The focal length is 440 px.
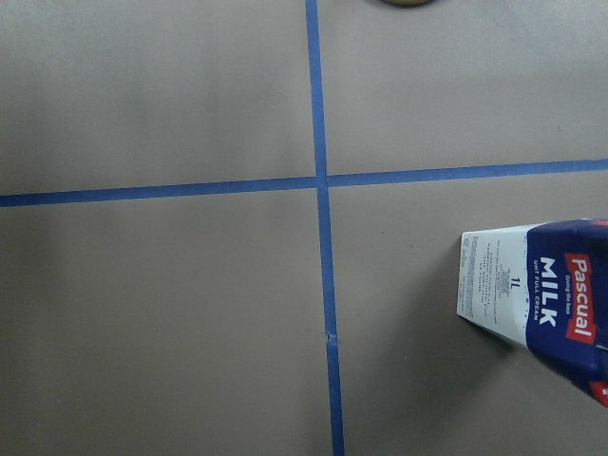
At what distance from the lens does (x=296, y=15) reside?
0.378 meters

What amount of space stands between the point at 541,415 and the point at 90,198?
1.401 ft

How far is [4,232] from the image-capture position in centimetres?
37.8

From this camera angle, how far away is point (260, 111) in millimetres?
378

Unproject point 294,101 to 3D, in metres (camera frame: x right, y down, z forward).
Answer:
(-0.008, -0.111, 0.377)

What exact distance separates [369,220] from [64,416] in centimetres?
31.0

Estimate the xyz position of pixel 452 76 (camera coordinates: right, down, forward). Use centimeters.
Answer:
(12.6, -13.1, 37.7)

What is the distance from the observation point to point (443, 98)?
37.7 cm

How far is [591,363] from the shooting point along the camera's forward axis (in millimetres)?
217

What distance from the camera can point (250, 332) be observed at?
37.7cm

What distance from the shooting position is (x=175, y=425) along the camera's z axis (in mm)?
376

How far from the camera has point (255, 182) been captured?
14.88 inches

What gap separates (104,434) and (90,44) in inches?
13.19

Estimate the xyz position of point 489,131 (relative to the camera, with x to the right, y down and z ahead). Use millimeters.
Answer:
(158, -84, 376)

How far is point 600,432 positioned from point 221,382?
327 mm

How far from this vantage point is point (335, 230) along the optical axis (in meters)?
0.377

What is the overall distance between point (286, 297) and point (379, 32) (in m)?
0.240

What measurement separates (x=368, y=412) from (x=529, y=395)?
0.453 ft
